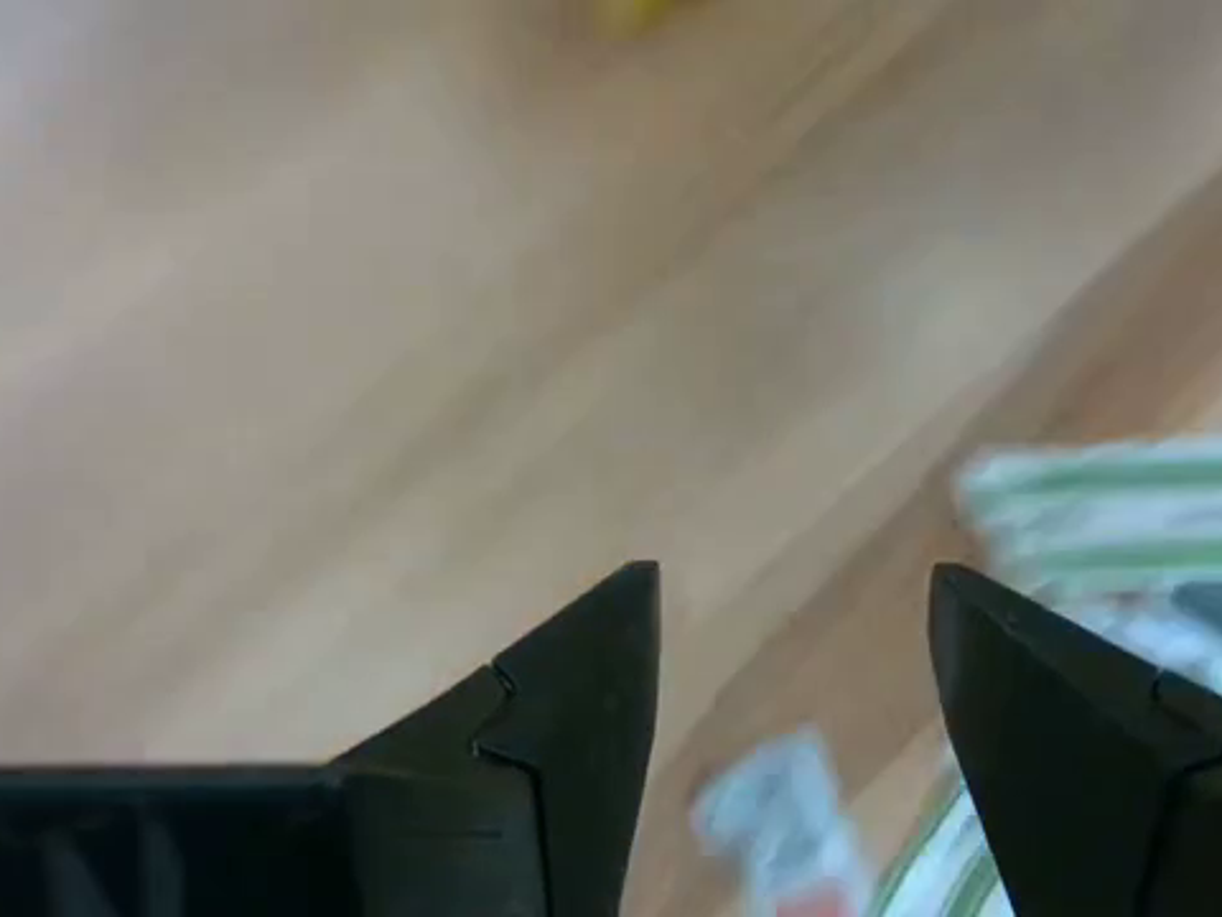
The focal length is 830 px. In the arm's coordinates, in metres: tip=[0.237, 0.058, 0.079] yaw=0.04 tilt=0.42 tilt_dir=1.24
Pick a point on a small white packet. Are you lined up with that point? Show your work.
Small white packet: at (770, 818)
Spot straight below the gripper: (710, 564)
Error right in the image ≈ 0.014 m
Error up in the image ≈ -0.059 m
Image right, in the arm's axes = (cos(yaw), sin(yaw)) = (cos(0.04), sin(0.04)) = (0.999, 0.040)
Image up, in the arm's axes = (-sin(yaw), cos(yaw)) = (-0.040, 0.999)
Move = error right × image right + error up × image up = 0.014 × (0.999, 0.040) + (-0.059) × (-0.040, 0.999) = (0.016, -0.058) m
New position = tip + move = (0.237, 0.058) + (0.016, -0.058) = (0.253, 0.000) m
Length of the move = √(0.016² + (-0.058)²) = 0.060 m
Lined up (within 0.02 m)? 0.060 ≥ 0.02, so no
